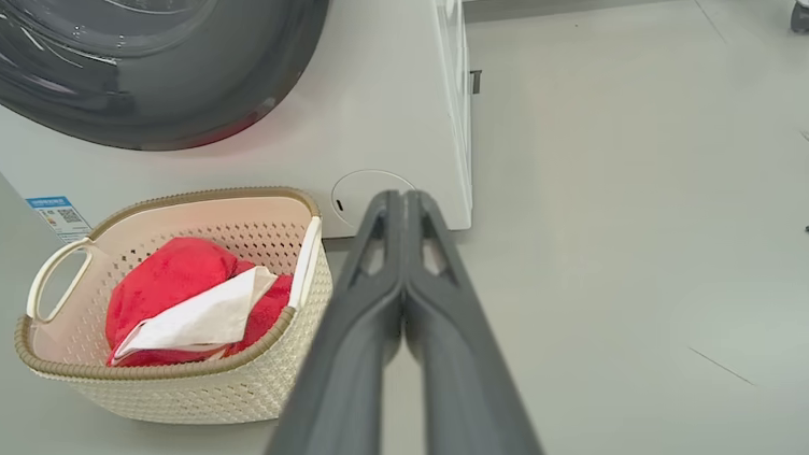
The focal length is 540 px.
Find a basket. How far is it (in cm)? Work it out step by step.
Location: (259, 222)
Edge pixels: (173, 197), (173, 422)
Apparent size = 422 - 197 = 225 px
True size ≈ 23.1 cm
Distance = focal length · true size / apparent size = 540 · 23.1 / 225 = 55.4 cm
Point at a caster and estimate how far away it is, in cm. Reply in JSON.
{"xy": [805, 20], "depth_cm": 82.0}
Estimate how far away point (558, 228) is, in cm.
62.4
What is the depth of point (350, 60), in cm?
48.2
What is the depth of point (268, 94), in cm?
46.6
